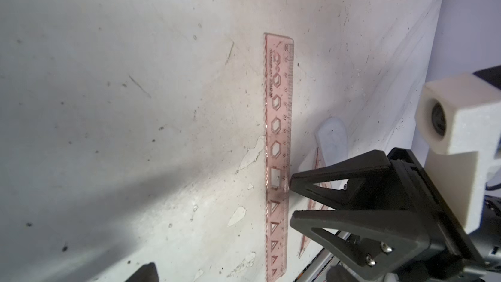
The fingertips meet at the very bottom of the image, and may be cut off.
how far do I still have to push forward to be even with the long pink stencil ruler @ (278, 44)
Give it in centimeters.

10.2 cm

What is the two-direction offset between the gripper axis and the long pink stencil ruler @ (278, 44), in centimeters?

right 2.4 cm; up 9.3 cm

